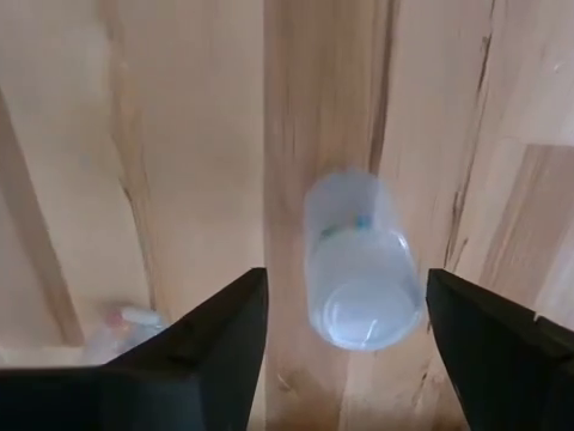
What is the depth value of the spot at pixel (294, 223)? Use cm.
about 16.7 centimetres
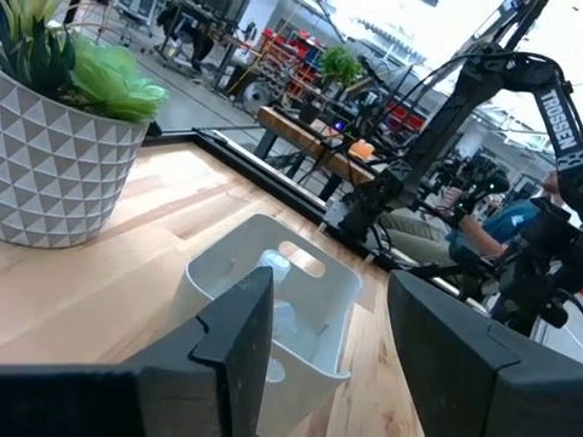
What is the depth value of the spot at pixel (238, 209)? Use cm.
about 61.8 centimetres
